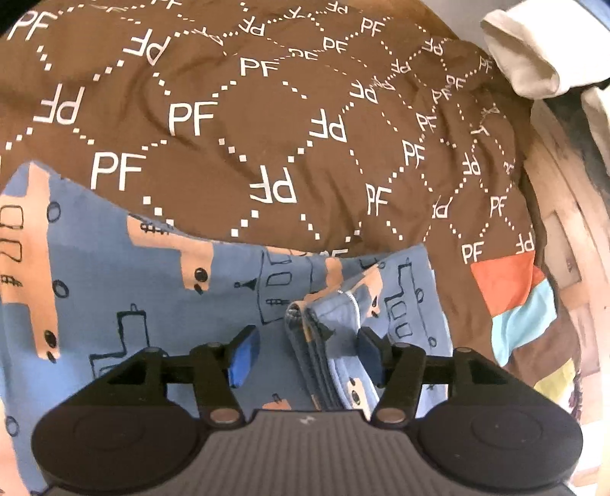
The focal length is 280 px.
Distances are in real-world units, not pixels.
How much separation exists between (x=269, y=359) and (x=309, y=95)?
19.0 cm

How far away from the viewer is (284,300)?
0.174 metres

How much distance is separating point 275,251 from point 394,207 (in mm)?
131

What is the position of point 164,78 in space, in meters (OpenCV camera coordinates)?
(-0.100, -0.129, 0.147)

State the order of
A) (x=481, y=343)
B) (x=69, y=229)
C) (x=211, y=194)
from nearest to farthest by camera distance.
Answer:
(x=69, y=229)
(x=211, y=194)
(x=481, y=343)

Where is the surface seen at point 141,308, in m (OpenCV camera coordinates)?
(-0.084, 0.023, 0.125)

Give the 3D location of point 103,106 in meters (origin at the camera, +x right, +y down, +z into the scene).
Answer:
(-0.129, -0.100, 0.123)

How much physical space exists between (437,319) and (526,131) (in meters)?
0.442

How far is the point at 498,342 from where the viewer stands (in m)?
0.270

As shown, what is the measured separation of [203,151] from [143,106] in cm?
5.5

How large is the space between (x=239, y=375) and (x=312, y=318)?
0.059 metres

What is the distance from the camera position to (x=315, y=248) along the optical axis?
7.83 inches

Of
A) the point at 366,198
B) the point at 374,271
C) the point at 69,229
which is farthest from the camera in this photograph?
the point at 366,198

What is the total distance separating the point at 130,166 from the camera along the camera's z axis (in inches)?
5.10

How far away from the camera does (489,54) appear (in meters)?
0.286

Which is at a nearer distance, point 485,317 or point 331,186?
point 331,186

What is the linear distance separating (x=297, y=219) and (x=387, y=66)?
27.4cm

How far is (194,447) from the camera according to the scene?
4.8 cm

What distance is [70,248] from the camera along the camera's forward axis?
104mm

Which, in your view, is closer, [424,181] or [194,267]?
[194,267]

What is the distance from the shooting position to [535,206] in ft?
1.125

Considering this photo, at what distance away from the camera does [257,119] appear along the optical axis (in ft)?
0.566
